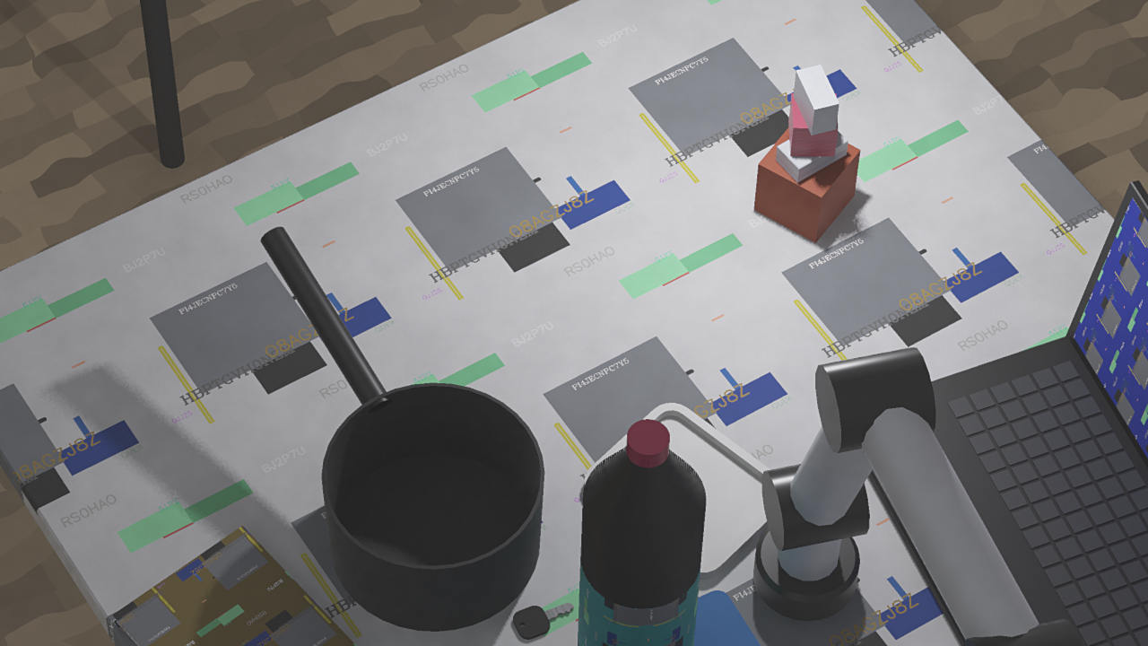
Report the depth value at the block @ (816, 100).
2.73 m.
How far back from the lens is the laptop @ (1065, 451)?
2.69 m.
Estimate, in the real 3D scene, the distance from the laptop @ (1065, 451) to the block @ (816, 100).
0.34 m.
How far is the spot at (1040, 403) from me, looking through this camera?
2.72 m.
If I drew a straight line from the key @ (537, 619) to the spot at (1094, 483), how long would it be?
0.46 m.
How far is the key @ (537, 619) from me, looking through this camera?
2.61 m.
Can you estimate how far the spot at (224, 571) is from the spot at (1040, 403)?
0.67 m.
